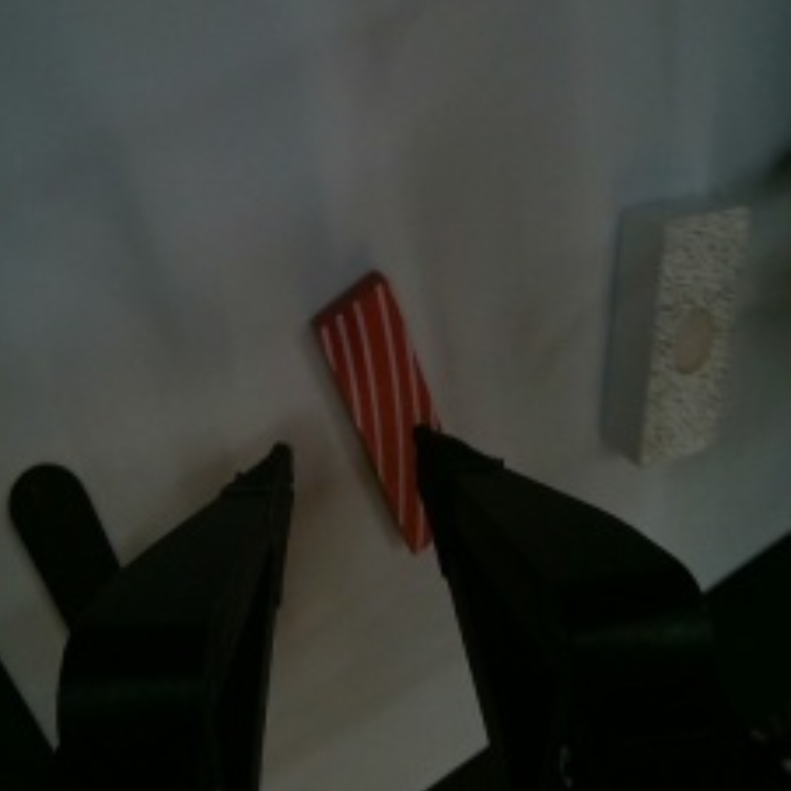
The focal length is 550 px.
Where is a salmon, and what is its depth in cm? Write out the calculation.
Location: (379, 390)
Edges: (356, 427), (427, 398)
Apparent span = √((427 − 356)² + (427 − 398)²) = 77 px
Real span ≈ 2.6 cm
Distance = focal length × real span ÷ apparent span = 550 × 2.6 ÷ 77 = 18.6 cm
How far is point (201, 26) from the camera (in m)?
0.148
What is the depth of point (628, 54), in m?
0.180
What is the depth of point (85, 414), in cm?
16.7
